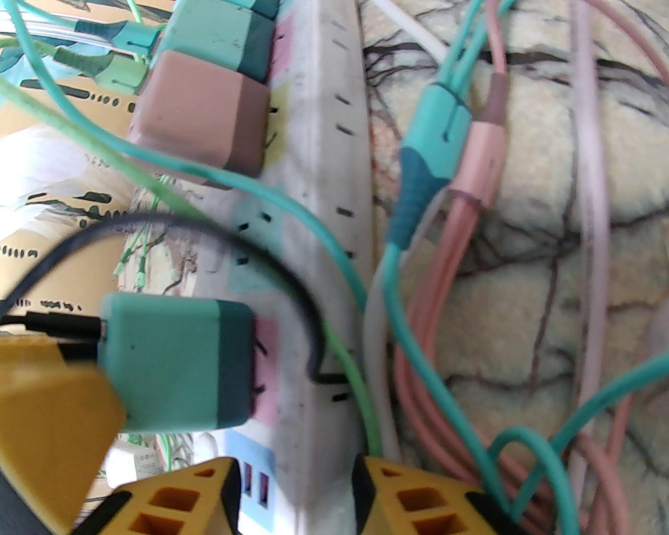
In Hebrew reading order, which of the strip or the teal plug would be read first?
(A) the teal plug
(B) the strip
B
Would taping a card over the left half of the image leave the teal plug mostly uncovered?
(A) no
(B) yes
A
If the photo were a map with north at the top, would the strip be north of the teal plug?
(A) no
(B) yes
B
